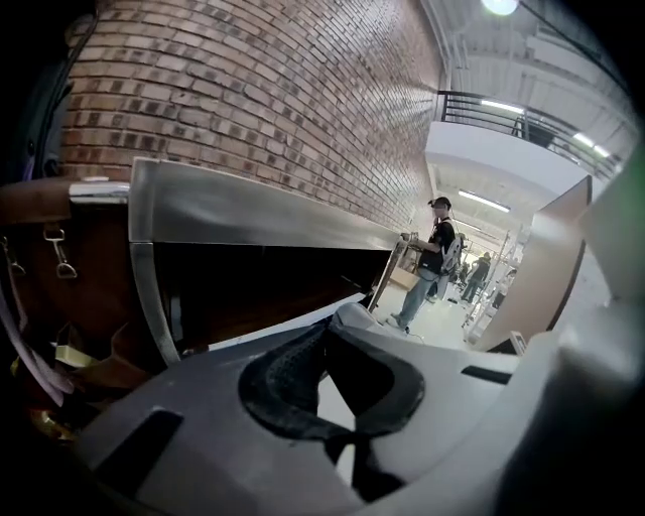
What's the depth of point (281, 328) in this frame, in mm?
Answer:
349
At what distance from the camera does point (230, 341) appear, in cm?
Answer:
26
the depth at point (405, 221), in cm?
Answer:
222
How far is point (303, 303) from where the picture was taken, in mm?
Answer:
473
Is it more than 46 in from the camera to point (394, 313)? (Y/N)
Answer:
Y.
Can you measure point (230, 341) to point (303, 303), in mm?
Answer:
249
